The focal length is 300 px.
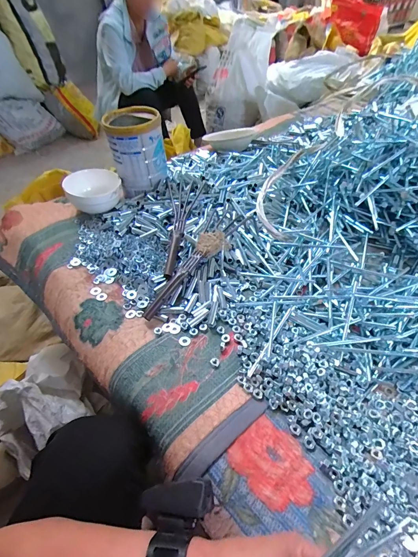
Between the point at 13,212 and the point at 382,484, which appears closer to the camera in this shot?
the point at 382,484

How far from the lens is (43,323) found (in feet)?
3.312

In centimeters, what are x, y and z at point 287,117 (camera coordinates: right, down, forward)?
(30.2, -61.9, 114.2)

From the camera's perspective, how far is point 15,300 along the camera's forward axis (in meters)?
1.021

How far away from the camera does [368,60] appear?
63.12 inches

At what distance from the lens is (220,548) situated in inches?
10.25

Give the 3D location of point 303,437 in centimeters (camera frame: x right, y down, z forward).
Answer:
(12.4, 20.9, 39.1)

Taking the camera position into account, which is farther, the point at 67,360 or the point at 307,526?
the point at 67,360

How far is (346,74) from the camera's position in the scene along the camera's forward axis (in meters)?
1.630

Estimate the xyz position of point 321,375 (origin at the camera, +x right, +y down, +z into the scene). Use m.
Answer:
(0.164, 0.142, 0.434)

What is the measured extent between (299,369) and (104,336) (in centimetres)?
30.8

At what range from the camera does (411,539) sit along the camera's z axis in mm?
318

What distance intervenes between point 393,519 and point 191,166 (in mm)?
826

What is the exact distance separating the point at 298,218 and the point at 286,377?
0.407m

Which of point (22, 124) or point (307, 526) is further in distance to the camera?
point (22, 124)

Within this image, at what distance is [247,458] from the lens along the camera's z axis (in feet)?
1.217

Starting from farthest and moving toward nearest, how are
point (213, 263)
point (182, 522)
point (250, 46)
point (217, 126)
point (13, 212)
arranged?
point (217, 126)
point (250, 46)
point (13, 212)
point (213, 263)
point (182, 522)

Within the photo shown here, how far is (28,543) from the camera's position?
0.906 ft

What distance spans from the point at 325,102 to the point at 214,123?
2.425 feet

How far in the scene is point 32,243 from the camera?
635 mm

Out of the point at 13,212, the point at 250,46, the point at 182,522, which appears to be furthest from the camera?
the point at 250,46

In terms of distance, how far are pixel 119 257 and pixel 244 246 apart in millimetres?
259

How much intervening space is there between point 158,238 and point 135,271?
0.308 ft
